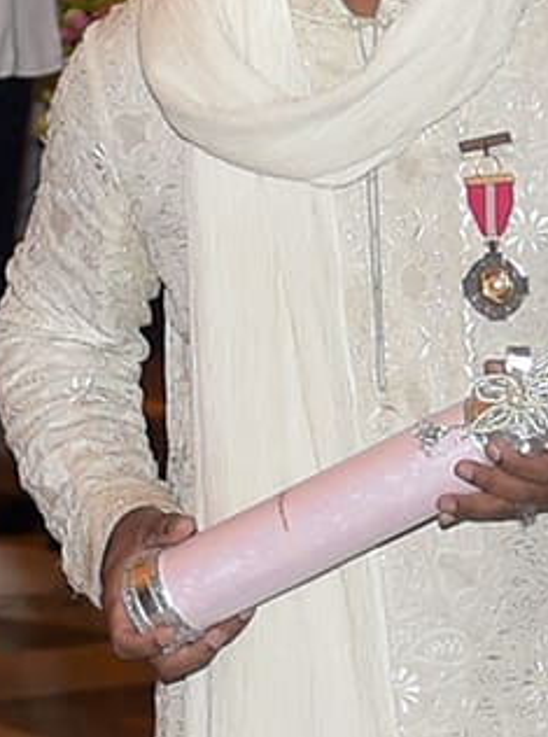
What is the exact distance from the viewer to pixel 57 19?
25.0 ft

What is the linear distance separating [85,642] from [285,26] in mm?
4434

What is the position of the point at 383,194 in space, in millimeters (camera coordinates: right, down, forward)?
(80, -126, 3439)

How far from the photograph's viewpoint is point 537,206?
3417 mm

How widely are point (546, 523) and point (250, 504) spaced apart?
216 millimetres

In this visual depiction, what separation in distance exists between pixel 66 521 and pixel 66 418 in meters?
0.11

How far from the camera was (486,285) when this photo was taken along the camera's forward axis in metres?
3.42

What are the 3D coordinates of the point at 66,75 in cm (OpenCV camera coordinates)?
(-16, -22, 364)

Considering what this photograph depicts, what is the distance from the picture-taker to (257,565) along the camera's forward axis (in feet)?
10.5

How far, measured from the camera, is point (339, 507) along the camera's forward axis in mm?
3196

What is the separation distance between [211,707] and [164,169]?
410 millimetres

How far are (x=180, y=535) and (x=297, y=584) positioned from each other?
0.38ft

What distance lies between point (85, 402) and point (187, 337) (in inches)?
3.7

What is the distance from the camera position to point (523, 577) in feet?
11.2

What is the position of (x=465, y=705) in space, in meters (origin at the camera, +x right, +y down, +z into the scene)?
(0.14, 0.24, 3.40)

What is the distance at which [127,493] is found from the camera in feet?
11.3

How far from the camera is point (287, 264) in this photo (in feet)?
11.3

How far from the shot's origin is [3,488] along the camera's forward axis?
9.38 meters
